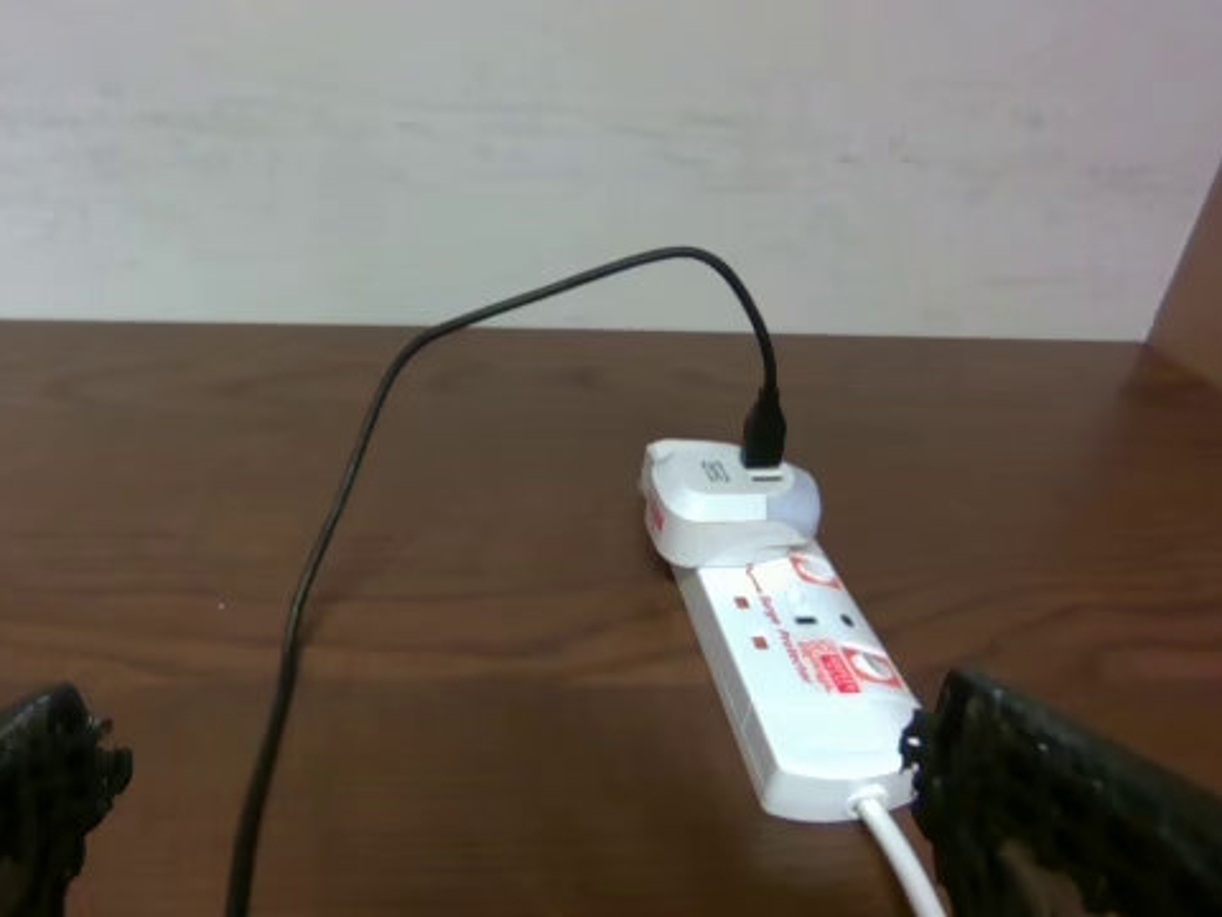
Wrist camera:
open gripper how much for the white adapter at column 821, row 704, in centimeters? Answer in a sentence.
Edge to edge, the white adapter at column 821, row 704 spans 6.4 cm.
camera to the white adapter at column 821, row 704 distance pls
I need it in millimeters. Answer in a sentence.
The white adapter at column 821, row 704 appears at a camera distance of 285 mm.
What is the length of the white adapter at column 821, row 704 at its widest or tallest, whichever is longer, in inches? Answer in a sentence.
The span of the white adapter at column 821, row 704 along its longest direction is 5.9 in.
